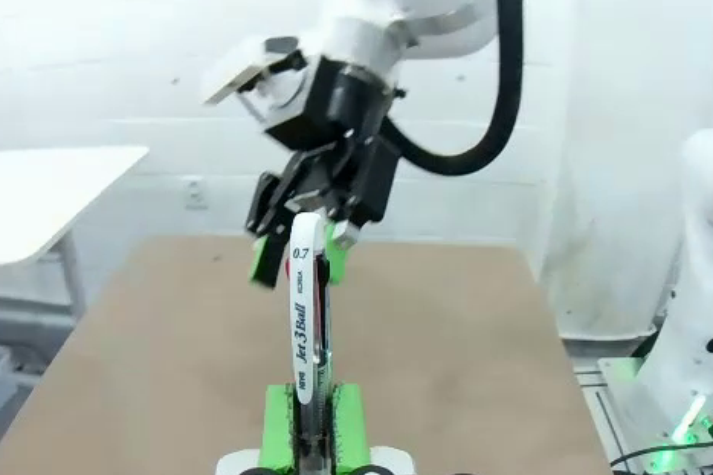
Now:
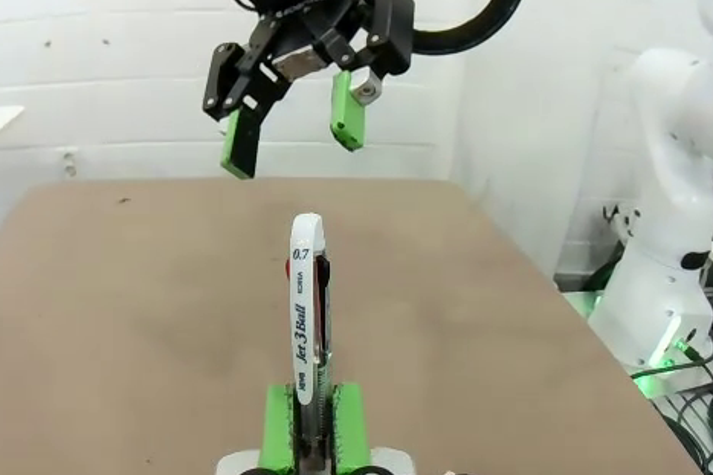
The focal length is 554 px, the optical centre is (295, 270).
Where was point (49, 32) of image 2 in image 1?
[177, 71]
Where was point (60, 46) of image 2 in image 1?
[186, 84]
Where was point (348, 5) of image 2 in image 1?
[348, 157]
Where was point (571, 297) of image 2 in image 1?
[621, 363]
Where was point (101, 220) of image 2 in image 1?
[195, 277]
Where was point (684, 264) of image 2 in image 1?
[710, 348]
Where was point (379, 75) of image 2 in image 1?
[358, 225]
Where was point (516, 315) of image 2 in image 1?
[522, 391]
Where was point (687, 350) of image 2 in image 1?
[711, 428]
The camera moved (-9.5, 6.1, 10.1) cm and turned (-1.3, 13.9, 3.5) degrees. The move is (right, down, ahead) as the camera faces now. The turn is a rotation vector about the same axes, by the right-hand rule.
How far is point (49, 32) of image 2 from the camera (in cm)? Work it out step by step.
Match in image 1: (177, 71)
Lens distortion: too large to triangulate
Depth by eye ≈ 142.0 cm
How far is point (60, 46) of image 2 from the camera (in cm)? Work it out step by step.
Match in image 1: (186, 84)
Lens distortion: too large to triangulate
Depth by eye ≈ 144.5 cm
